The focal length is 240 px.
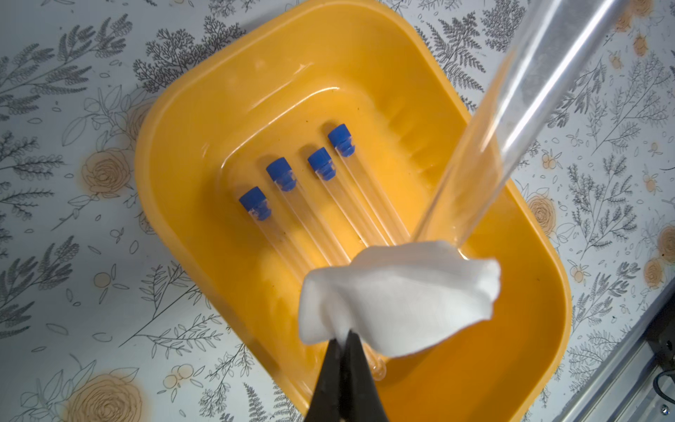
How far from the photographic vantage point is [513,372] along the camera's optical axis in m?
0.152

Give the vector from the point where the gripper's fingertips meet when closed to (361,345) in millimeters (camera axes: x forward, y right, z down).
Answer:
(-9, 7, -4)

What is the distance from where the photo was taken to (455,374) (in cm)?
17.2

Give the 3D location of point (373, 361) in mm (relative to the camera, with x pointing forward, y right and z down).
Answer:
(180, 25, 108)

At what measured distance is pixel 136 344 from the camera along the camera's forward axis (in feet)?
0.508

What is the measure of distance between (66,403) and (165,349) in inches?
2.30

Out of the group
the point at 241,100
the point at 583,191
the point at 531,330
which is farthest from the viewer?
the point at 583,191

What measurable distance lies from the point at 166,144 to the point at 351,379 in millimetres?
120

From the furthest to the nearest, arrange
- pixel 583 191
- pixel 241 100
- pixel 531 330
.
pixel 583 191
pixel 531 330
pixel 241 100

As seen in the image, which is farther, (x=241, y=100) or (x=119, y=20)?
(x=119, y=20)

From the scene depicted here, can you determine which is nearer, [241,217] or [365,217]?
[241,217]

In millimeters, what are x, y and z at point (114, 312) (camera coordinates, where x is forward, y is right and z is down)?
(153, -147, 62)

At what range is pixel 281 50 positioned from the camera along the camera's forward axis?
5.02 inches

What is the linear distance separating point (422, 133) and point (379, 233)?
0.249 feet

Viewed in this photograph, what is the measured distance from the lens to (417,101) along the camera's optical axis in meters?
0.156

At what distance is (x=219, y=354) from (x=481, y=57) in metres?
0.318

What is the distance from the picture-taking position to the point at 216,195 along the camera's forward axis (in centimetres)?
15.8

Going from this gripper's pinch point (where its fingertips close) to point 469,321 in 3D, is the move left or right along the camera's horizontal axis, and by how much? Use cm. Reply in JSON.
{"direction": "right", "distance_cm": 5.0}

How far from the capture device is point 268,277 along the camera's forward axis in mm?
165

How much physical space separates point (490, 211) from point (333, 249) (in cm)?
11.2

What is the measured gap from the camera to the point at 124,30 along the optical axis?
161 mm

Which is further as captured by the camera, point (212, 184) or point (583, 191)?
point (583, 191)

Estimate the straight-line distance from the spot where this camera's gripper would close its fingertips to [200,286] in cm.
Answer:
6.5

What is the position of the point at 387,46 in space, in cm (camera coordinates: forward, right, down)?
(14.3, 2.8, -9.2)

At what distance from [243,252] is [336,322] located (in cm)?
9.4

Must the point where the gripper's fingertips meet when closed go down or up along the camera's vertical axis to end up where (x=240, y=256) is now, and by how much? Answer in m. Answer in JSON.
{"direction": "up", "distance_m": 0.023}

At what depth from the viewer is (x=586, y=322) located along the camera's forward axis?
0.234 metres
